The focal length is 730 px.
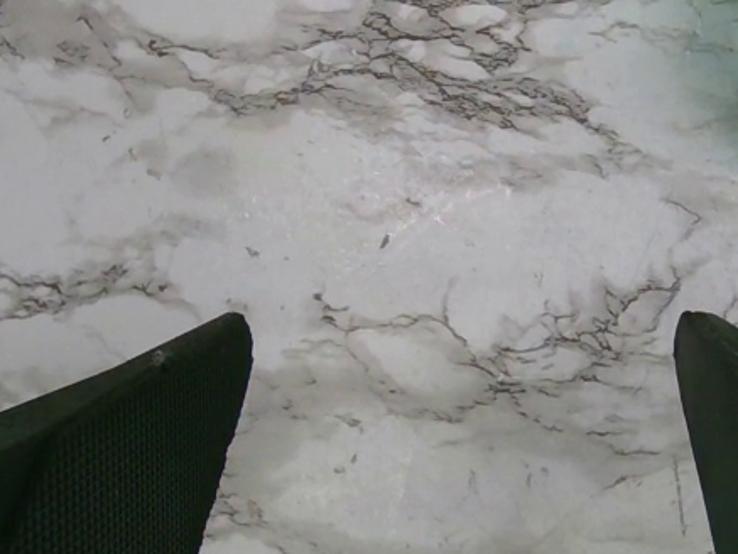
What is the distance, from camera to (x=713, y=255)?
10.82 inches

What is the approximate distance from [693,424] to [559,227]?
0.540ft

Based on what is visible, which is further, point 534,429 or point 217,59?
point 217,59

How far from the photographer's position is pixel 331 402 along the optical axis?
1.017 feet

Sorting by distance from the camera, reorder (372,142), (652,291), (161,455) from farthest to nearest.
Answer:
(372,142) > (652,291) > (161,455)

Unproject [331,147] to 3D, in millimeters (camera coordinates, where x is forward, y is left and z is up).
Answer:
(308, 14, 54)

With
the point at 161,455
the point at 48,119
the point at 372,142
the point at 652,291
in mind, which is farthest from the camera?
the point at 48,119

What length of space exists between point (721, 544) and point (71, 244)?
28.9cm

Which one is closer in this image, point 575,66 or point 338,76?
point 575,66

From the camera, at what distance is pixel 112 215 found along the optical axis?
32.9cm

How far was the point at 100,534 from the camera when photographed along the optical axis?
0.330 feet

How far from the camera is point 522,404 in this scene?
0.293 meters

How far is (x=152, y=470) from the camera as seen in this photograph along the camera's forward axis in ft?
0.372

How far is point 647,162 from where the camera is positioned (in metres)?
0.280

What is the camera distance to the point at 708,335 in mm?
121

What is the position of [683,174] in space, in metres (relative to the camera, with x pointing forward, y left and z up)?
(0.277, -0.126, 0.041)

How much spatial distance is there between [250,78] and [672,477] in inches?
9.37

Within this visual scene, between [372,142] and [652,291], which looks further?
[372,142]

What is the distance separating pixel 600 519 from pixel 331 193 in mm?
171

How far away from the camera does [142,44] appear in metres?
0.325

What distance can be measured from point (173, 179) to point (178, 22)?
6.7cm

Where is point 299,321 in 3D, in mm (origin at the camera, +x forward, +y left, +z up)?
(312, 27, -18)

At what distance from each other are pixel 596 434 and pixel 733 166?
122mm
